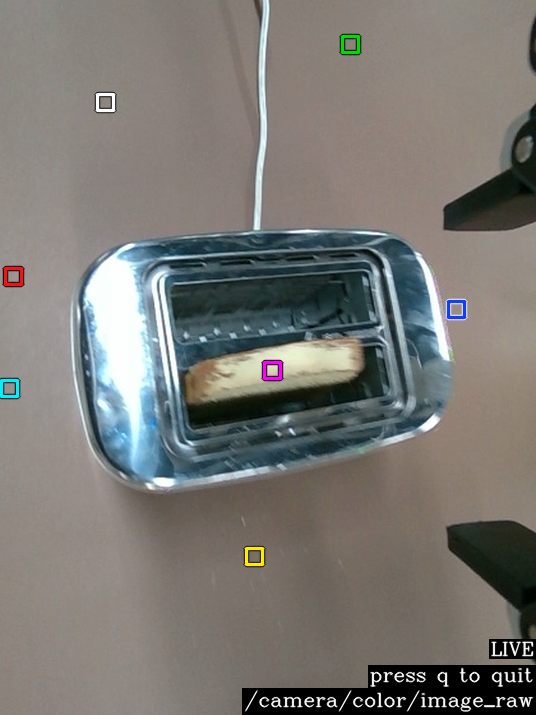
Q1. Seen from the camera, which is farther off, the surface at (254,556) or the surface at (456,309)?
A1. The surface at (456,309)

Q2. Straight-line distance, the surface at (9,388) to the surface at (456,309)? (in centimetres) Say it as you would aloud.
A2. Forty-seven centimetres

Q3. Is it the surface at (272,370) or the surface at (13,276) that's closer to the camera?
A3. The surface at (272,370)

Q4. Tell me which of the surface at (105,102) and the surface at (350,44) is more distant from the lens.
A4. The surface at (350,44)

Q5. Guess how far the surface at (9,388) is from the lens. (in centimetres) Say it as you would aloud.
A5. Forty-two centimetres

